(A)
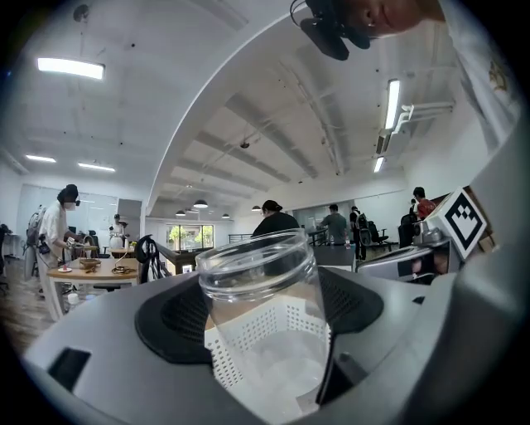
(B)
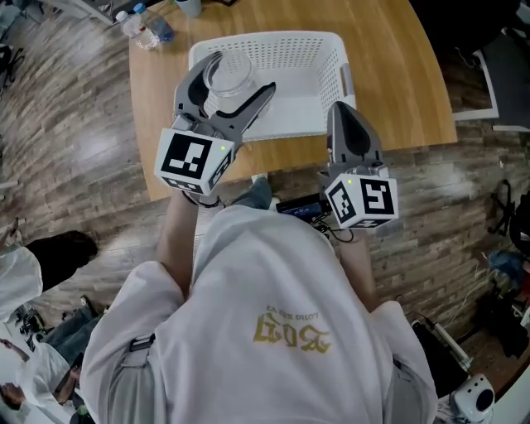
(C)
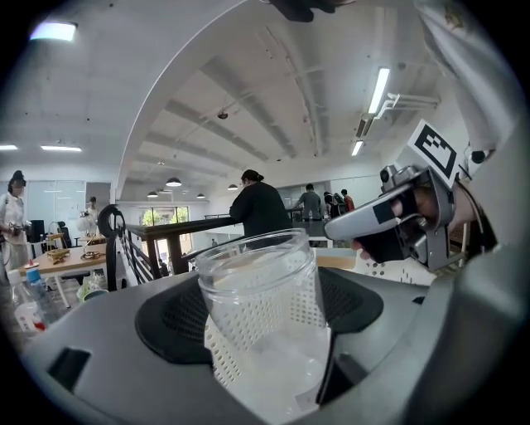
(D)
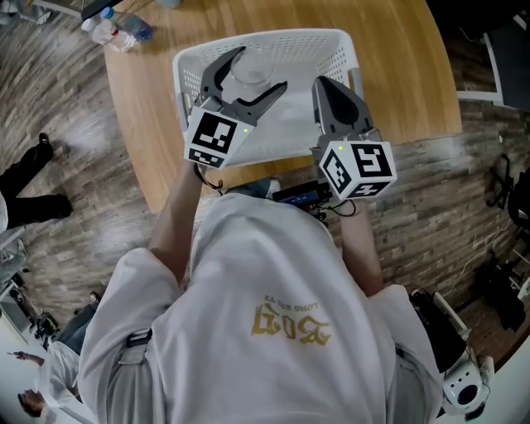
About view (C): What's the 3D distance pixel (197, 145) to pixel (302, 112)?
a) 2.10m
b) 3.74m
b

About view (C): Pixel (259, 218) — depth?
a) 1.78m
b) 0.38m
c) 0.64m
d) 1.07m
d

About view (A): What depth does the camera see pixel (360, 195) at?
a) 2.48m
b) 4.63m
b

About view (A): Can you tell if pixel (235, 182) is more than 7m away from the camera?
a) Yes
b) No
b

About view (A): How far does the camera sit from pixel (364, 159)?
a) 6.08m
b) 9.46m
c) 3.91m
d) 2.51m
c

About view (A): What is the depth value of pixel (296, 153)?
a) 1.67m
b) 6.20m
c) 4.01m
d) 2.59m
c

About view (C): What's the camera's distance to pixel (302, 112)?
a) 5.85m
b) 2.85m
b

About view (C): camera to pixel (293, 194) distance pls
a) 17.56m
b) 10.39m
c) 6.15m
c

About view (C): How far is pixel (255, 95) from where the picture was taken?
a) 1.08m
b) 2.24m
b

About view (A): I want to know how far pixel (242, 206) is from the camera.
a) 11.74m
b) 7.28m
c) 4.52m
b

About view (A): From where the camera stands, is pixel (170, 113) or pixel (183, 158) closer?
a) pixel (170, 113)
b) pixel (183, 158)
a

